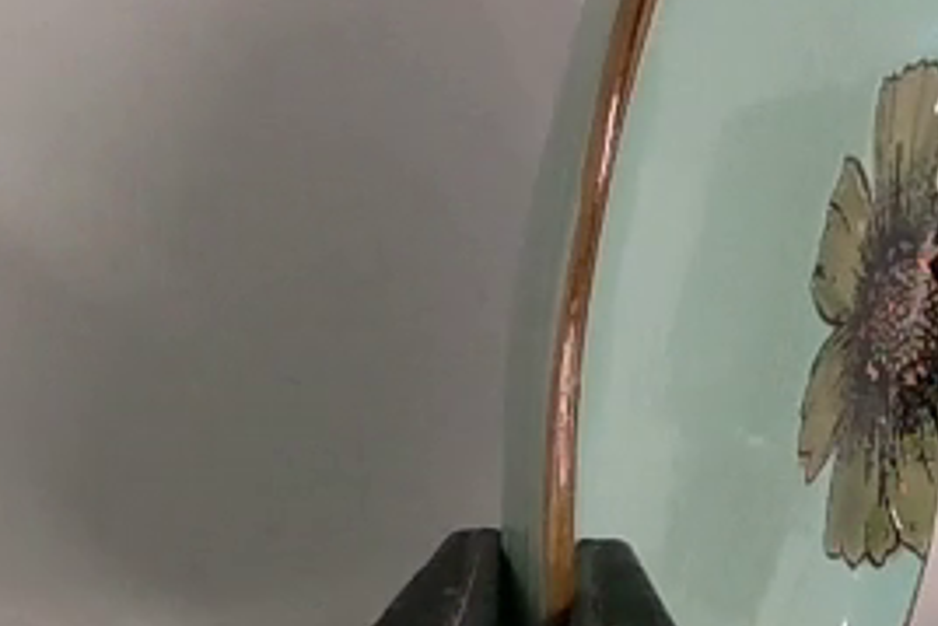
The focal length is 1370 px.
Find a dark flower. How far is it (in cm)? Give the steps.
Pixel: (908, 225)
Opposite edges: (850, 565), (933, 64)
Apparent size = √((933 - 850)² + (565 - 64)²) = 508 px
Actual size ≈ 9.2 cm
Distance from the camera = focal length · actual size / apparent size = 1370 · 9.2 / 508 = 24.8 cm
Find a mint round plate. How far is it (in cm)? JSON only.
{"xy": [761, 211], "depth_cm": 20.1}
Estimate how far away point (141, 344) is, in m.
0.212
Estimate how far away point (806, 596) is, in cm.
24.6
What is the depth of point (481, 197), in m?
0.276
